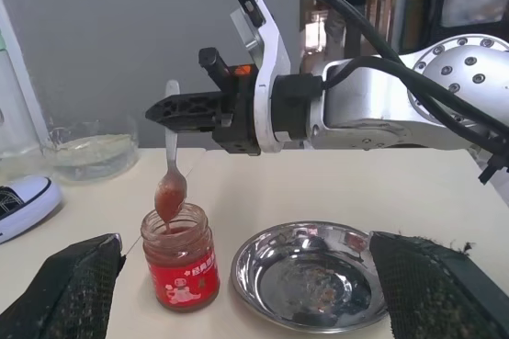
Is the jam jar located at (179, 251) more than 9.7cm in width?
No.
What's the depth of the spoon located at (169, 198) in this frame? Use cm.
27.7cm.
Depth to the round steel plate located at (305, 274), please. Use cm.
32.0cm.
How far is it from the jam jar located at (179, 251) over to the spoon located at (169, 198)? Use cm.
4.1cm.
